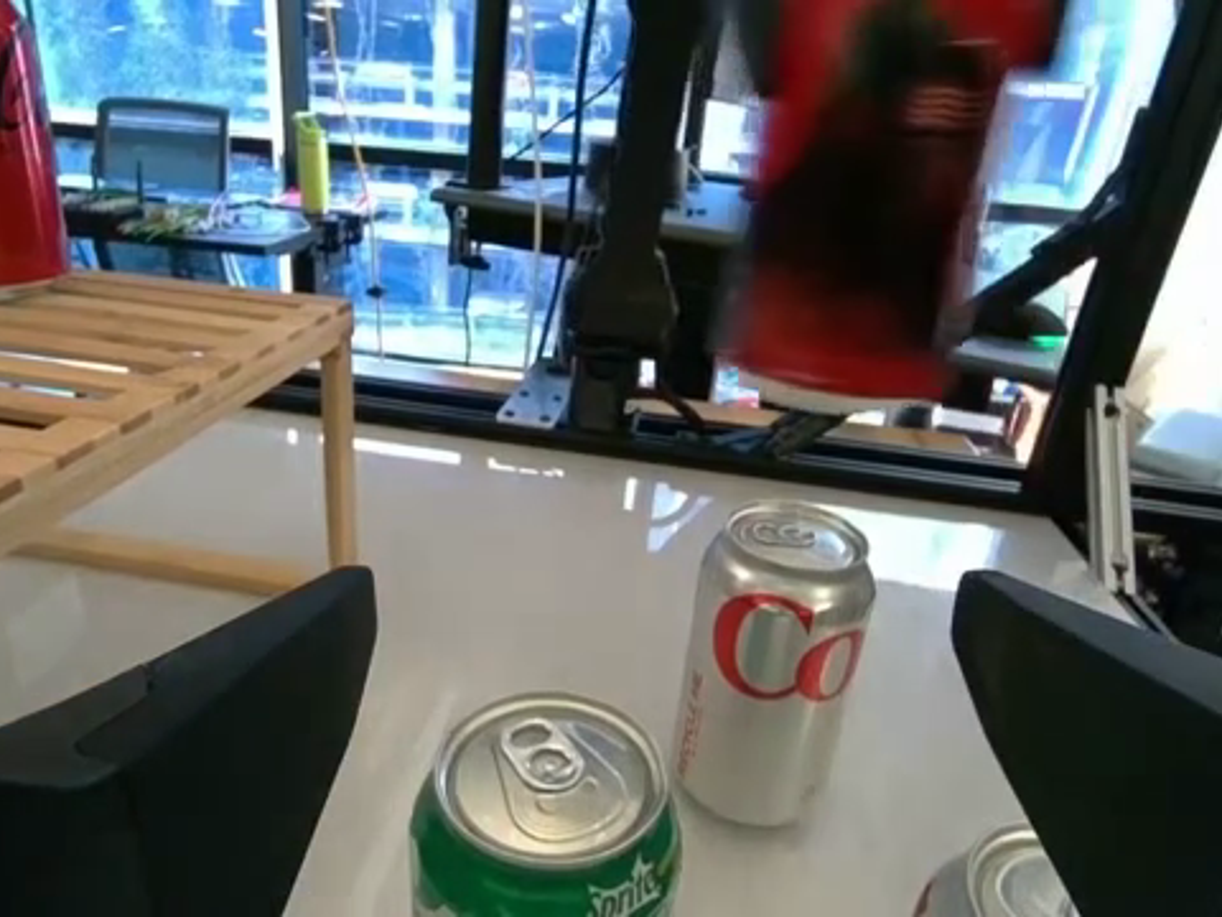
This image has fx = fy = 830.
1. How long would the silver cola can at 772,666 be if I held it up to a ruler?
132 millimeters
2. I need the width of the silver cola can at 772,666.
62 millimeters
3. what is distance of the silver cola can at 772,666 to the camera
298 millimeters
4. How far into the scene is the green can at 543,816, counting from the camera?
180 millimeters
